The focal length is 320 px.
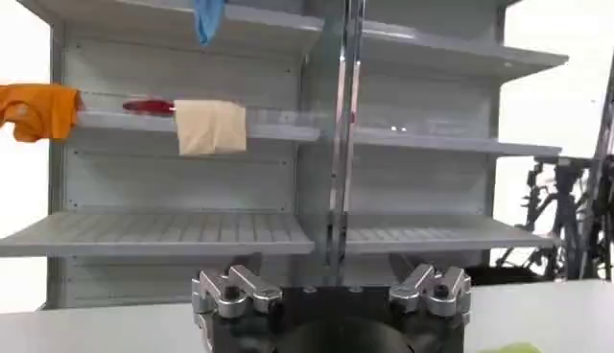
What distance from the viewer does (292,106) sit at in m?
1.370

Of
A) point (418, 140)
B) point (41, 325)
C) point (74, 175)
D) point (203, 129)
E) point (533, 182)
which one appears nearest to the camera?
point (41, 325)

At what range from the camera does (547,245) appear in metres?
1.232

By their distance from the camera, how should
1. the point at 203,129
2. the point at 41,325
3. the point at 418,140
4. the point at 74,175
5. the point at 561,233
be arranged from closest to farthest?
the point at 41,325
the point at 203,129
the point at 418,140
the point at 74,175
the point at 561,233

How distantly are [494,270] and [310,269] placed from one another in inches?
33.88

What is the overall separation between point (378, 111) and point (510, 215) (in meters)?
0.900

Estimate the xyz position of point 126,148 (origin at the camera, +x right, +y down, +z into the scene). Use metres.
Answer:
(-0.695, -0.124, 1.203)

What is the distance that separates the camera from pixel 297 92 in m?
1.367

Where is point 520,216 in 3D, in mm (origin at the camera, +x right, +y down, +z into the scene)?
(1102, 185, 1629)

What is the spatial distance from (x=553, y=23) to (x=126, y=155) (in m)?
2.136

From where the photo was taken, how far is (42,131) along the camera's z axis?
81.1 centimetres

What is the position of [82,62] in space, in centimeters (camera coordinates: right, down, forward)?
(-83.8, -43.7, 116.4)

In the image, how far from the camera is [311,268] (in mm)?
1064

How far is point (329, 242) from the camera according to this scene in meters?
0.929

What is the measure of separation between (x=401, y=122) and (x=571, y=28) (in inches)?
43.66

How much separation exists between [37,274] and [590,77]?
2831 millimetres

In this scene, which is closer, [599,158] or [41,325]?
[41,325]

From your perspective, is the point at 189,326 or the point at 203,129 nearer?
the point at 189,326

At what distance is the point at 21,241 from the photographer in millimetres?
857

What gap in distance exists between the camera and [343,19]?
0.859m

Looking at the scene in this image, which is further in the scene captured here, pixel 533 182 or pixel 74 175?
pixel 533 182

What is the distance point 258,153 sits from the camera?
4.337ft

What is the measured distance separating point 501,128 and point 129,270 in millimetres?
1810
